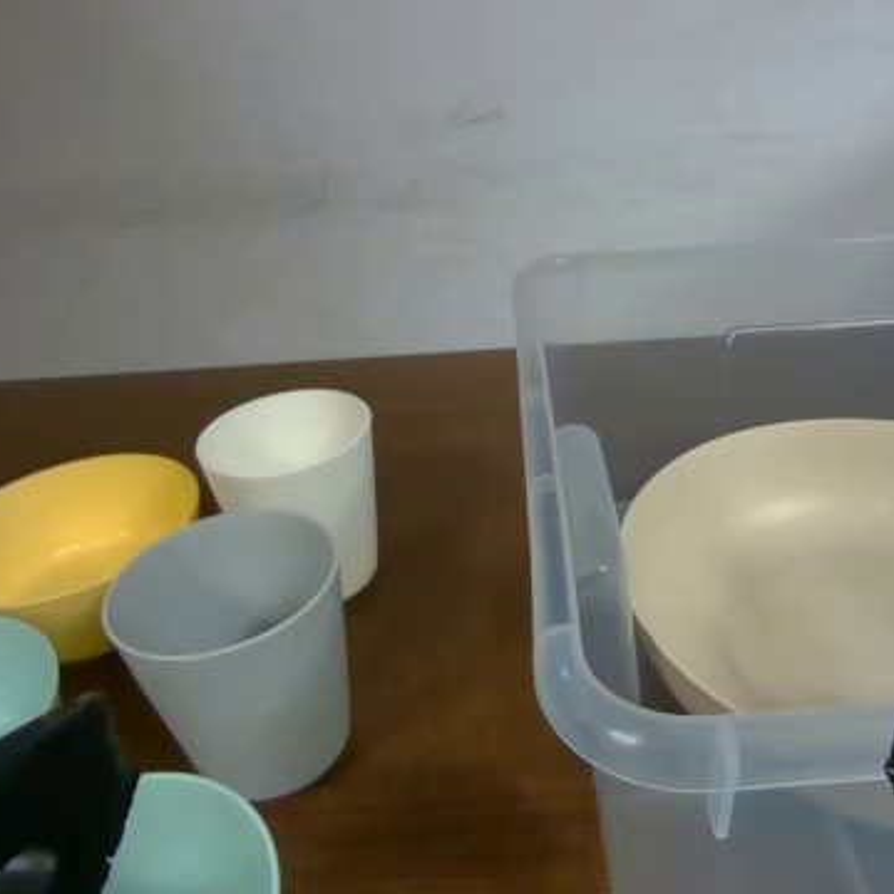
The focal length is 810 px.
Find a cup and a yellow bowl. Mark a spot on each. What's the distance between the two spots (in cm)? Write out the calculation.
Cup: pixel (222, 609), depth ≈ 29.9 cm
Yellow bowl: pixel (23, 559), depth ≈ 39.8 cm
Gap in the image plane ≈ 13.6 cm
Depth gap = 39.8 − 29.9 = 9.9 cm
Distance = √(gap in the image plane² + depth gap²) = √(13.6² + 9.9²) = 16.8 cm
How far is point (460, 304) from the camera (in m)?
0.62
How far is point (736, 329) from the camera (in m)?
0.38
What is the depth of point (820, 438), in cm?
36.7
